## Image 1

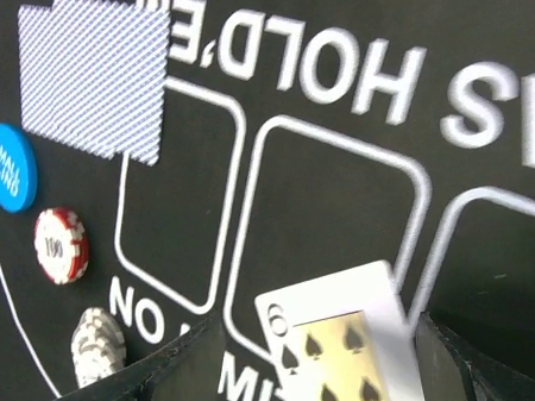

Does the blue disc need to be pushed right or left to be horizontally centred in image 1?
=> Right
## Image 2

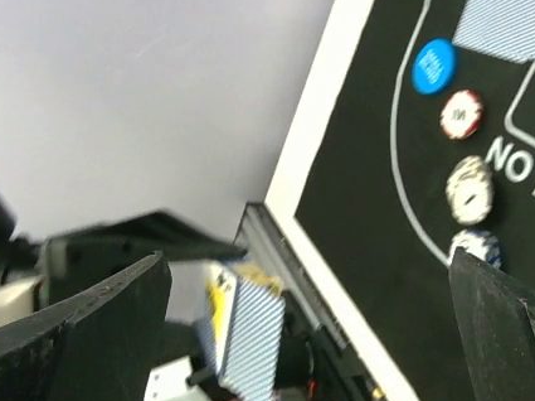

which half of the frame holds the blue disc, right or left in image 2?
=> Right
